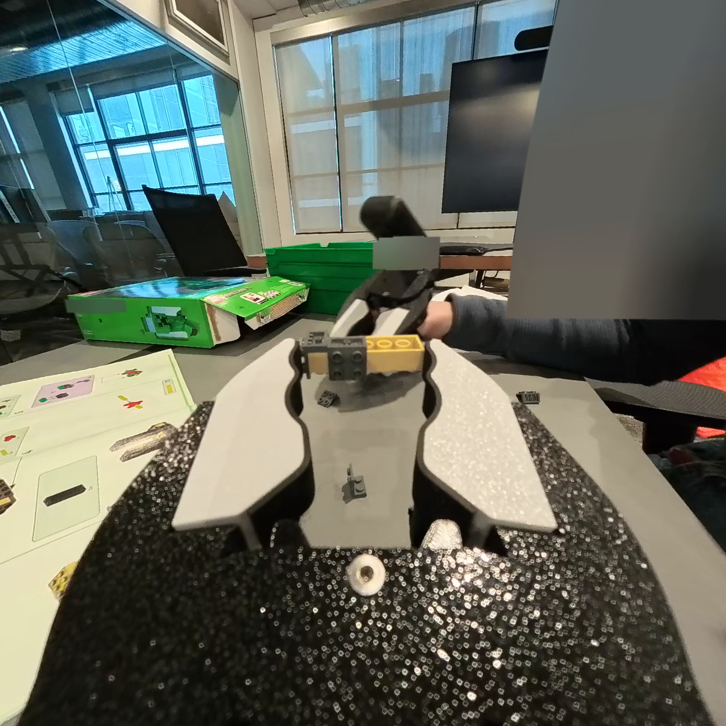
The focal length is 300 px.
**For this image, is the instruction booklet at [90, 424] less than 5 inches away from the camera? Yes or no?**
no

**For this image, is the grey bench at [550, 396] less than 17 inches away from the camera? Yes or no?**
yes

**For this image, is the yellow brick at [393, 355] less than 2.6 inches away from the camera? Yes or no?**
no

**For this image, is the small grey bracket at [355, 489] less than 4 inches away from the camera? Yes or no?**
no

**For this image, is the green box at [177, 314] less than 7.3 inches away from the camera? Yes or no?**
no

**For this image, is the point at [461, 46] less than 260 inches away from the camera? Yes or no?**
yes

